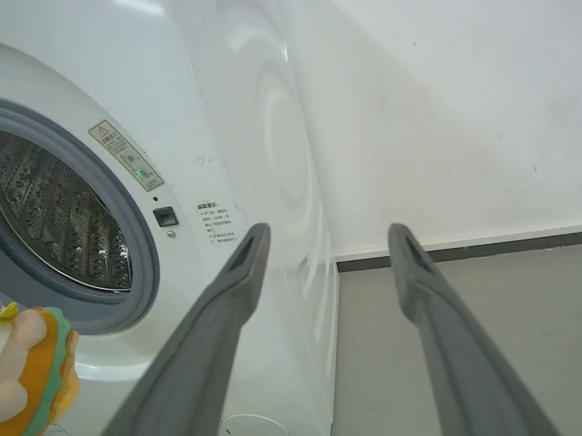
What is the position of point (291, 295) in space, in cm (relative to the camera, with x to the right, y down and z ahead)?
(0.1, 10.8, 42.0)

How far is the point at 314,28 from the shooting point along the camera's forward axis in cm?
65.3

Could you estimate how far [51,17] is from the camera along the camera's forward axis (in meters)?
0.253

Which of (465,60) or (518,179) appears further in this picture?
(518,179)

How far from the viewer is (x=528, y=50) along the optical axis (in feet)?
1.937

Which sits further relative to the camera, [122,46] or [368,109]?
[368,109]

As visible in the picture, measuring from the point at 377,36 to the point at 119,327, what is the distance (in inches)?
29.06

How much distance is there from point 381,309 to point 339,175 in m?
0.375

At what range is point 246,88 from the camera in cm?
36.3

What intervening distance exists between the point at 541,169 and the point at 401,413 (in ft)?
2.218

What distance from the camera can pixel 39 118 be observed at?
322 millimetres

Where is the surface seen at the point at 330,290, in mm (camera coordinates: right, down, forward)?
(96, 178, 730)

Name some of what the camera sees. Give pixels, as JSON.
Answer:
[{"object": "toy", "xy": [3, 364]}]

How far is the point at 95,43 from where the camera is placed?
256 mm

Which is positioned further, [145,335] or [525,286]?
[525,286]

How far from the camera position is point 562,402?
456mm

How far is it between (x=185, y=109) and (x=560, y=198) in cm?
92.5

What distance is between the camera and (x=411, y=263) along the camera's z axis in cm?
8.8
